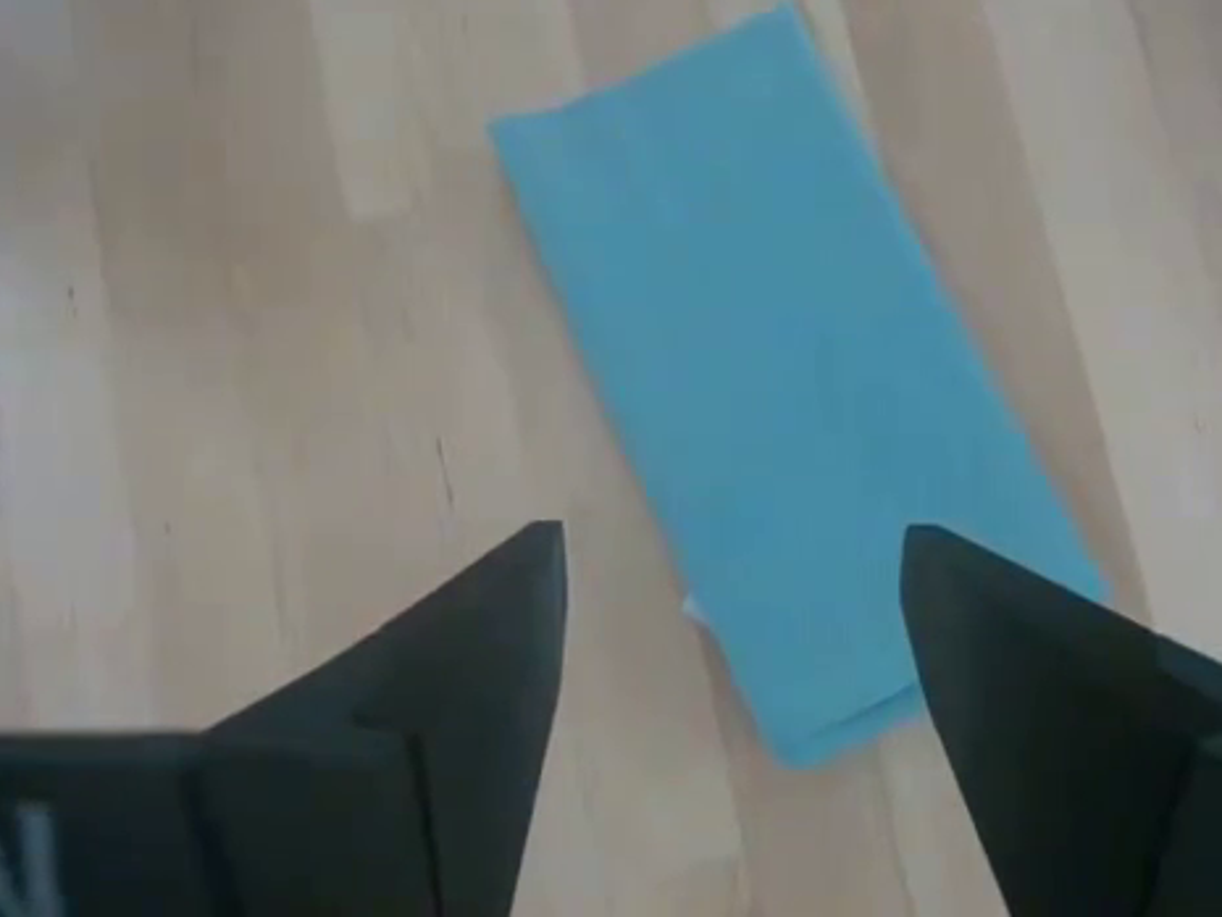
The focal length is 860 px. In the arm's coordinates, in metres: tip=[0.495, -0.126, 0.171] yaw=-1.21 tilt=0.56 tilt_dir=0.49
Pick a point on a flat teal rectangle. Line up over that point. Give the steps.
Flat teal rectangle: at (779, 366)
Going straight down, the gripper lands at: (722, 597)
Offset right in the picture ≈ 0.019 m
Offset up in the picture ≈ 0.072 m
Picture right, in the arm's axes = (cos(yaw), sin(yaw)) = (cos(-1.21), sin(-1.21)) = (0.353, -0.936)
Picture up, in the arm's axes = (-sin(yaw), cos(yaw)) = (0.936, 0.353)
Move = offset right × picture right + offset up × picture up = 0.019 × (0.353, -0.936) + 0.072 × (0.936, 0.353) = (0.074, 0.008) m
Target = tip + move = (0.495, -0.126) + (0.074, 0.008) = (0.569, -0.118) m
Distance to move = √(0.074² + 0.008²) = 0.074 m
Already lined up (within 0.02 m)? 0.074 ≥ 0.02, so no
